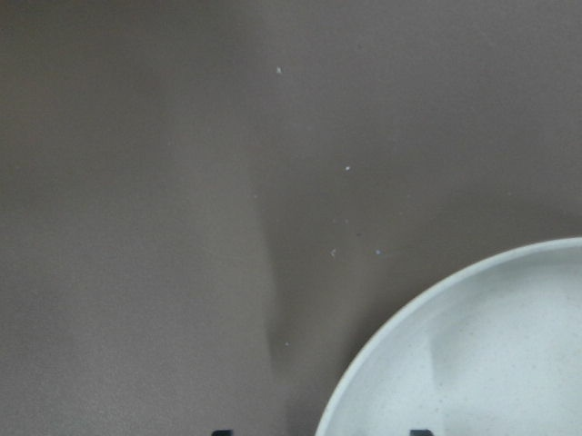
(1) Is point column 1, row 148 nearer than 30 centimeters to the camera or not?
Solution: yep
(2) Distance of point column 90, row 60 from the lens?
Solution: around 16.0 centimeters
(3) what's the real distance point column 90, row 60 to point column 46, row 355
Solution: around 11.9 centimeters
(4) How far does the camera sit from point column 46, row 355?
Solution: around 17.3 centimeters
(5) Tell me the distance between point column 39, row 109 and point column 1, row 148.
Solution: around 2.2 centimeters
(6) Estimate how far from the lens point column 546, row 345 is.
Solution: around 17.1 centimeters
(7) Along the viewing direction, how far away is point column 565, row 163?
Solution: around 16.6 centimeters
